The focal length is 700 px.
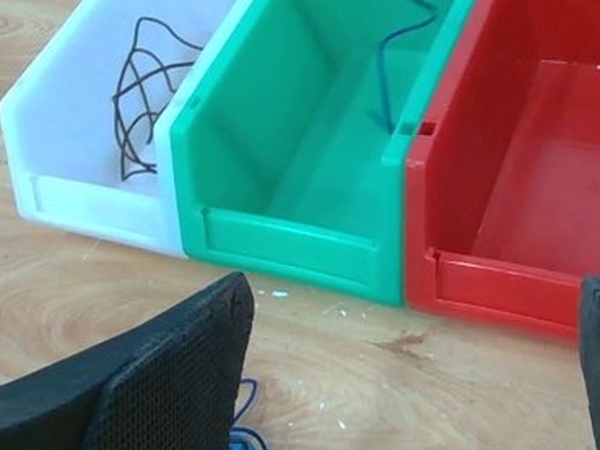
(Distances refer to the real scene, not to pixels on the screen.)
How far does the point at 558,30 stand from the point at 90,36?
0.871 feet

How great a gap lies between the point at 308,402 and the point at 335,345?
0.03 meters

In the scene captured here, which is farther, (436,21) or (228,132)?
(436,21)

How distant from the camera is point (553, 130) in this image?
0.34m

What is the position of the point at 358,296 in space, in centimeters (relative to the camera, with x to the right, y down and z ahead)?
(2.7, 3.1, 31.1)

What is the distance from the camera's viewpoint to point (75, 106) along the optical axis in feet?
1.42

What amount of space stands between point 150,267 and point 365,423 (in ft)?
0.53

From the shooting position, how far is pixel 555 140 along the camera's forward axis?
340 millimetres

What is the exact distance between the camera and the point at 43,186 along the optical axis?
418mm

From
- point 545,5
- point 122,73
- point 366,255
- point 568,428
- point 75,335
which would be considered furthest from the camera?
point 122,73

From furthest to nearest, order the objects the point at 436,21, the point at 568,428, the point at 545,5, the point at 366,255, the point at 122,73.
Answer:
the point at 122,73 > the point at 436,21 > the point at 545,5 > the point at 366,255 > the point at 568,428

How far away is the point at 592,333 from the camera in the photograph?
12.7 centimetres

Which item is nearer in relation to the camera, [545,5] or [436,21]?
[545,5]

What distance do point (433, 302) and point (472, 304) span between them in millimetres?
17

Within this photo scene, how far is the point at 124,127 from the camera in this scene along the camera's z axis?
0.46 metres

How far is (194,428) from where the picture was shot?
12.1 cm

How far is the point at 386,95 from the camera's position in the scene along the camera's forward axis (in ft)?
1.33

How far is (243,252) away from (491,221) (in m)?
0.12

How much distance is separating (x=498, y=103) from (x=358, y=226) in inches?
3.77

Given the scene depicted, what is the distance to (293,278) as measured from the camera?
0.33 meters

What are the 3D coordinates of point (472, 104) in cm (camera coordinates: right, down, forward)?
(7.6, -5.3, 29.9)

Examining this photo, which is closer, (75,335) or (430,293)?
(430,293)

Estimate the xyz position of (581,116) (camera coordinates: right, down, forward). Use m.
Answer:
(0.145, -0.057, 0.341)
